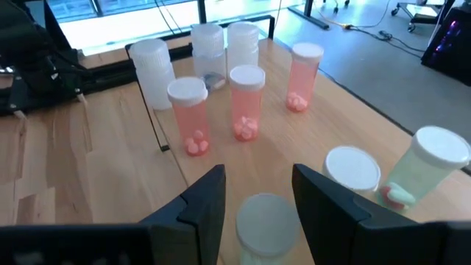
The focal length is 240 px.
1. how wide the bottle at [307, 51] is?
About 0.023 metres
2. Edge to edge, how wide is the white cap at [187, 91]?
About 0.026 metres
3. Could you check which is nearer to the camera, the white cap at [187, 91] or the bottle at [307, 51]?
The white cap
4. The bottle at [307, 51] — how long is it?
About 0.066 metres
